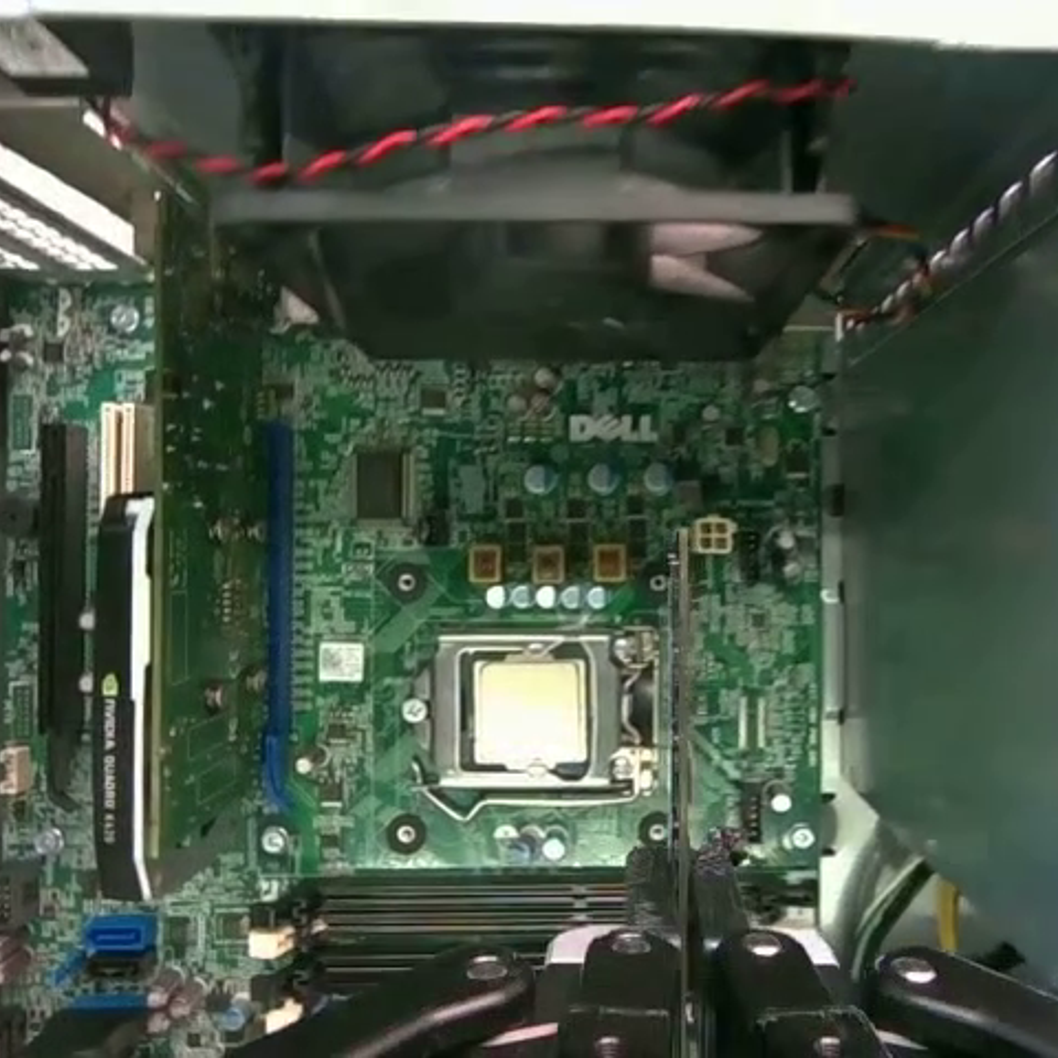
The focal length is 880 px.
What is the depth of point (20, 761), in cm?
25.4
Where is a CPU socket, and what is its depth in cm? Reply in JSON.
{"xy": [536, 710], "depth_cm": 25.7}
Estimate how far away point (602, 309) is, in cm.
17.2
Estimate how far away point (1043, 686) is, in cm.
14.9
